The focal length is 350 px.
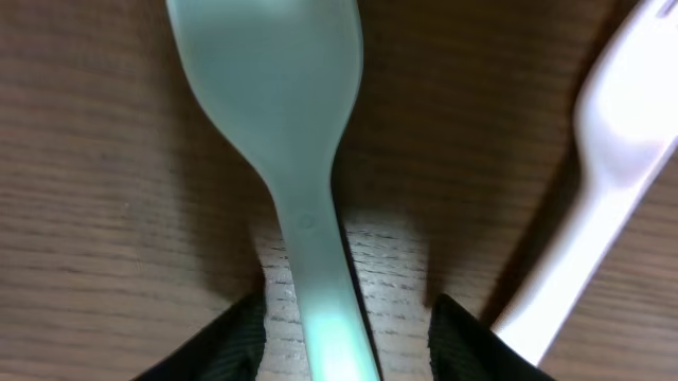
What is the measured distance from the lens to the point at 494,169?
8.4 centimetres

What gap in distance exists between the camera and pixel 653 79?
0.073 meters

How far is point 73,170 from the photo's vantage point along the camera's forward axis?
7.8cm

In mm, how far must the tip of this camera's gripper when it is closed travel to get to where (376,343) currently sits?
20

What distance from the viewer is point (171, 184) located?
0.081m

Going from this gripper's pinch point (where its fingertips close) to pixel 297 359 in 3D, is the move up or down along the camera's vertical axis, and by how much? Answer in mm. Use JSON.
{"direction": "down", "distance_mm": 19}

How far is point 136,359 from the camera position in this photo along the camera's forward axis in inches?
4.06

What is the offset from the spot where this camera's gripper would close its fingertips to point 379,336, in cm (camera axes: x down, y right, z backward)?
(1.0, 1.3, -0.8)

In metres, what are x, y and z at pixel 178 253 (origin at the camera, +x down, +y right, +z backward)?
(0.016, -0.042, -0.089)

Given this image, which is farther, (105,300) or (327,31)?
(105,300)

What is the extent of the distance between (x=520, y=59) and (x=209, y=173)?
7.4 cm

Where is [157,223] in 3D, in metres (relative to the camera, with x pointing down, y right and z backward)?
(0.008, -0.046, -0.085)

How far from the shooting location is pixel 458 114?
0.078m

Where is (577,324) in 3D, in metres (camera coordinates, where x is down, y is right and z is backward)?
(0.042, 0.074, -0.107)

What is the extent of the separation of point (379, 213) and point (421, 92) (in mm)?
30

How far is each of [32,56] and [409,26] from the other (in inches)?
3.00

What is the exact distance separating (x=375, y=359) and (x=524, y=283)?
0.165 ft

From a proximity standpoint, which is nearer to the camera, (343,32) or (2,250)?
(343,32)

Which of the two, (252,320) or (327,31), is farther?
(252,320)

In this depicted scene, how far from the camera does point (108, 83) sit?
0.071 meters

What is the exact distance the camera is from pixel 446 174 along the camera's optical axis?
3.29 inches

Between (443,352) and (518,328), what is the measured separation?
46 millimetres

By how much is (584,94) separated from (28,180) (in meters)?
0.128

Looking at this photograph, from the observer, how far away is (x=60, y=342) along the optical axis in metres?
0.099

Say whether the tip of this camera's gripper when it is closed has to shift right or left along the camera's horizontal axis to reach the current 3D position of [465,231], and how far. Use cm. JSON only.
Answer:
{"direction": "right", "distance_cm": 3.4}
